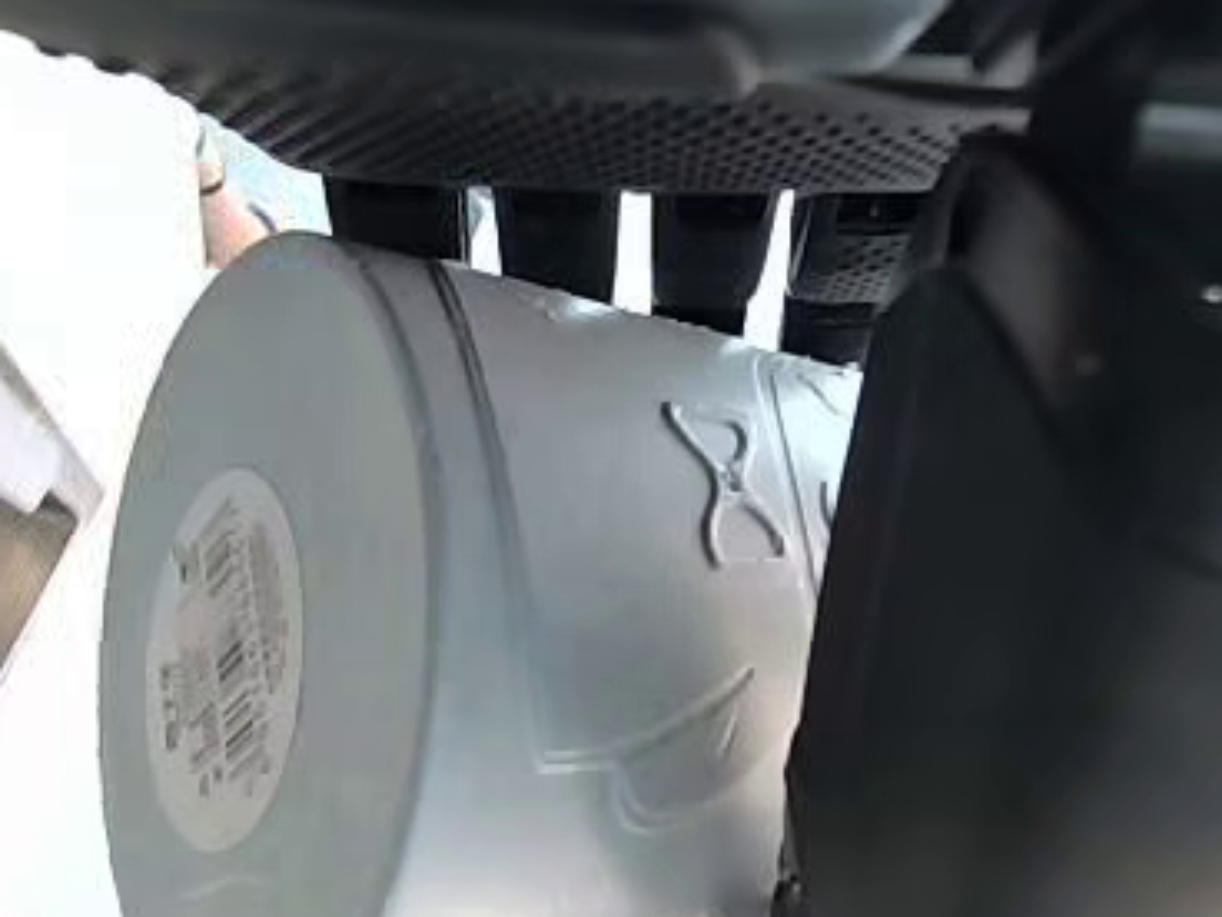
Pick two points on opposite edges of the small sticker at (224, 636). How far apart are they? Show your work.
Actual size ≈ 3.4 cm
Edge pixels: (224, 476), (224, 848)
Size in the image = 848 - 476 = 372 px
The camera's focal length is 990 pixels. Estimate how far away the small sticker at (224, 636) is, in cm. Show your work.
Distance = focal length × actual size / size in the image = 990 × 3.4 / 372 = 9.0 cm
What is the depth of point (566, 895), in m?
0.08
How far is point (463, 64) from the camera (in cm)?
5.7
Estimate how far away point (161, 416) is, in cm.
10.6
